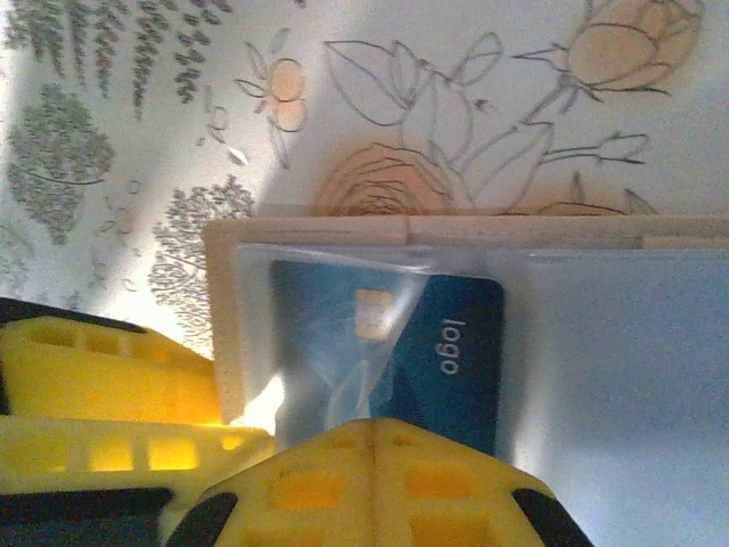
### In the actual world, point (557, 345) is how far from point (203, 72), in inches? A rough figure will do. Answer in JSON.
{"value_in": 4}

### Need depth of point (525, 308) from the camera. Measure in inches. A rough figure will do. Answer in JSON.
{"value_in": 3}

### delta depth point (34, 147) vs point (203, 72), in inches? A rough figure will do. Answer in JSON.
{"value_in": 2}

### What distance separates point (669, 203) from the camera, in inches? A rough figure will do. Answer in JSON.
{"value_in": 3}

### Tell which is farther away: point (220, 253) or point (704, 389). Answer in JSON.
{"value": "point (220, 253)"}

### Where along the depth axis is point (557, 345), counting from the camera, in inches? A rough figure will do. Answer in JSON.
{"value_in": 3}

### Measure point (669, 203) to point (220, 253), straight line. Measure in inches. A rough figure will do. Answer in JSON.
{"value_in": 4}

